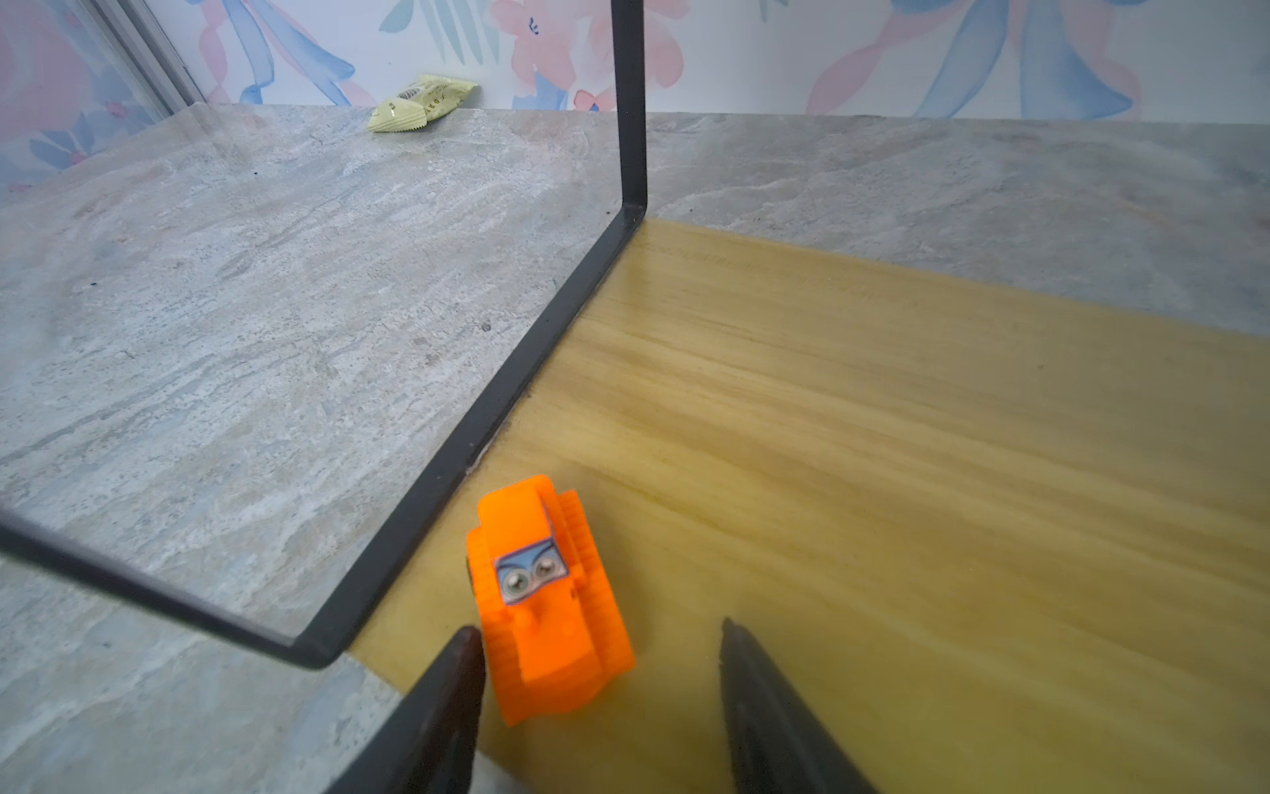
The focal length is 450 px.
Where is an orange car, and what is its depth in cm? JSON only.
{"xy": [543, 597], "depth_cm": 9.0}
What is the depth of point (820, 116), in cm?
29.7
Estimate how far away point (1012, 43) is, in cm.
27.4
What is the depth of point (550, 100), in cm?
36.6
